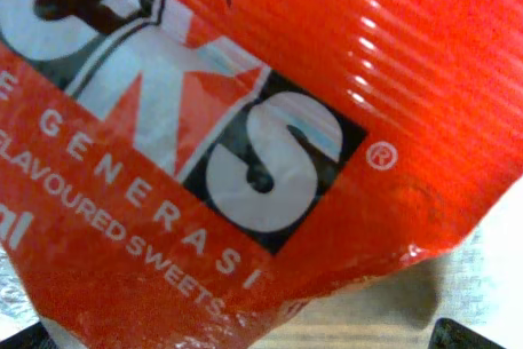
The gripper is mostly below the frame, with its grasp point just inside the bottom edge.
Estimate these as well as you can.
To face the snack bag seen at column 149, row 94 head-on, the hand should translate 2.0cm to the left and 5.9cm up.
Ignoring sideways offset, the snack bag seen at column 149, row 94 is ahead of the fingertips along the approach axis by 0.6cm.
